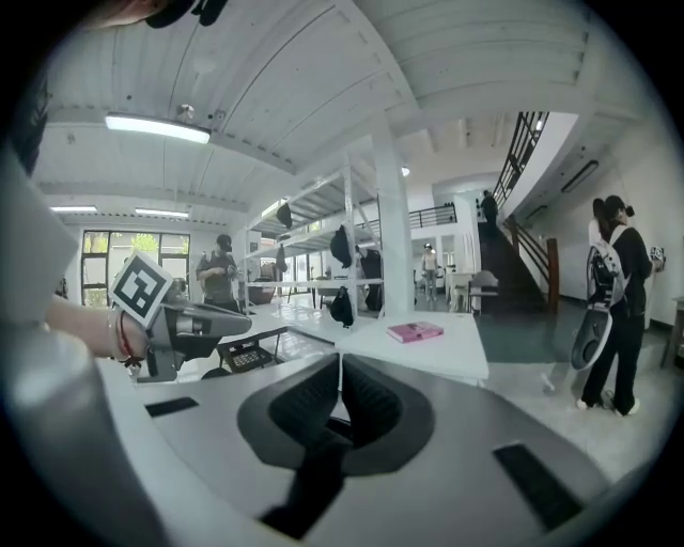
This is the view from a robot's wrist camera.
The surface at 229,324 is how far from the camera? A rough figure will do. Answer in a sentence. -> Seen from the camera, the surface at 229,324 lies at a depth of 19 cm.
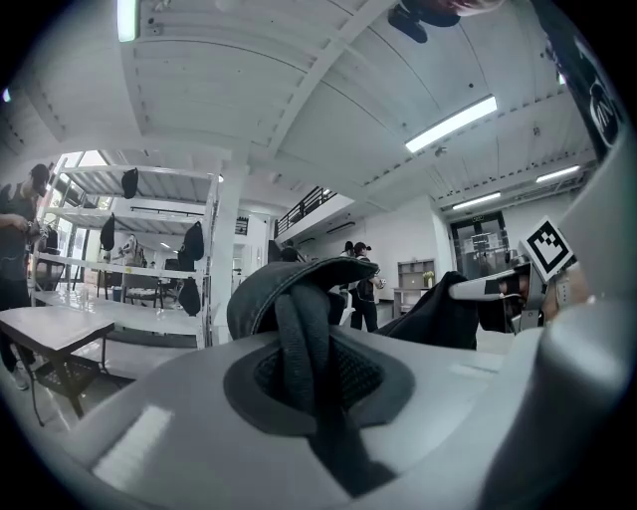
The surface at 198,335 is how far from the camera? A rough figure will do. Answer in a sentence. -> Seen from the camera, the surface at 198,335 lies at a depth of 86 cm.
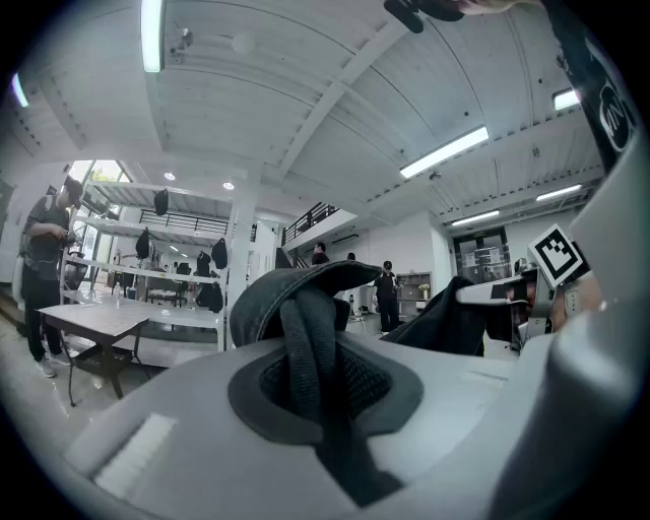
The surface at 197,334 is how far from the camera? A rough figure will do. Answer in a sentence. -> Seen from the camera, the surface at 197,334 lies at a depth of 158 cm.
